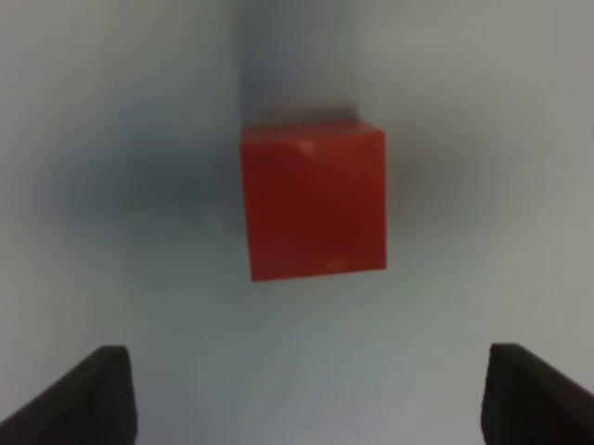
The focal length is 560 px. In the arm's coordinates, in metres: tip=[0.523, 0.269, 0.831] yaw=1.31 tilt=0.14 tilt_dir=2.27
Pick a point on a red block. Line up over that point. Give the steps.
Red block: at (314, 176)
Where the gripper would land: (299, 282)
Gap right in the picture ~ 0.005 m
Gap up in the picture ~ 0.032 m
Picture right, in the arm's axes = (cos(yaw), sin(yaw)) = (cos(1.31), sin(1.31)) = (0.258, 0.966)
Picture up, in the arm's axes = (-sin(yaw), cos(yaw)) = (-0.966, 0.258)
Move = gap right * picture right + gap up * picture up = 0.005 * (0.258, 0.966) + 0.032 * (-0.966, 0.258) = (-0.030, 0.013) m
Target = tip + move = (0.523, 0.269) + (-0.030, 0.013) = (0.493, 0.282) m
Distance to move = sqrt((-0.030)**2 + 0.013**2) = 0.033 m
Lined up to begin with (within 0.02 m)? 0.033 >= 0.02, so no
